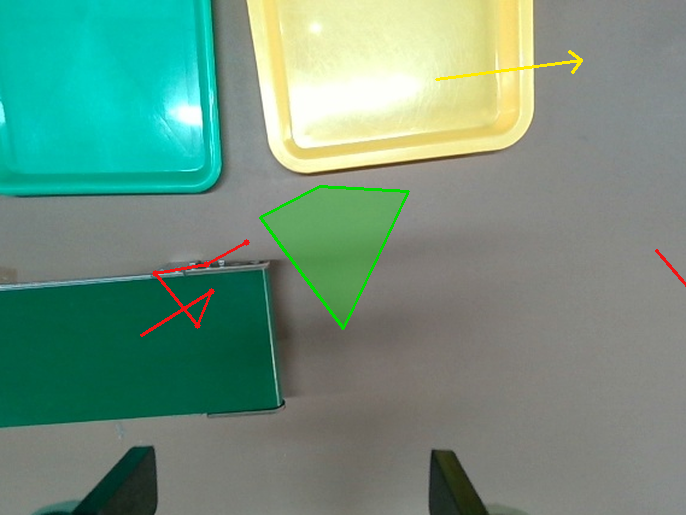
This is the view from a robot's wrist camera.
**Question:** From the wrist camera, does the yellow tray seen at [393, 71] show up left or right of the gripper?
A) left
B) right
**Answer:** B) right

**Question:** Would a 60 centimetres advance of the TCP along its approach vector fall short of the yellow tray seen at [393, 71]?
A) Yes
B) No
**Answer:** B) No

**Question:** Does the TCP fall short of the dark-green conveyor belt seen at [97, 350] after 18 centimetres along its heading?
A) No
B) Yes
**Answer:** B) Yes

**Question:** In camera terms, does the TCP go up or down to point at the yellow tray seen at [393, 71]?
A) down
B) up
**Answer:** B) up

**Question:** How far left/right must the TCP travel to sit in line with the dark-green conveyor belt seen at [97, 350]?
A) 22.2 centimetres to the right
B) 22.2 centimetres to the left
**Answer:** B) 22.2 centimetres to the left

